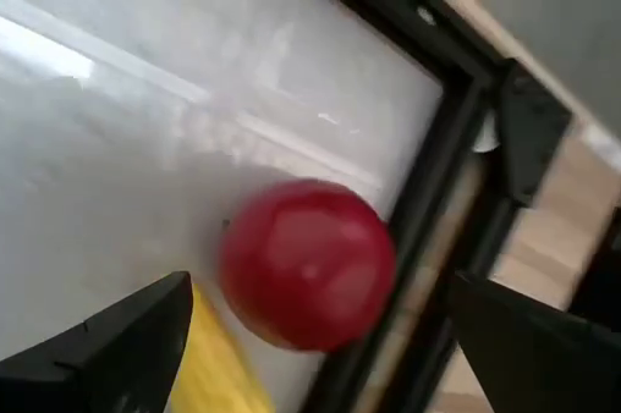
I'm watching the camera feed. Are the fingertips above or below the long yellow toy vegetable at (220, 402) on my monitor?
above
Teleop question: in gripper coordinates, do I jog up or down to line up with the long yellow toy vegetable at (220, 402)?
down
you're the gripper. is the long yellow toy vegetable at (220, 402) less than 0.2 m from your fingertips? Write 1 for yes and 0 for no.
1
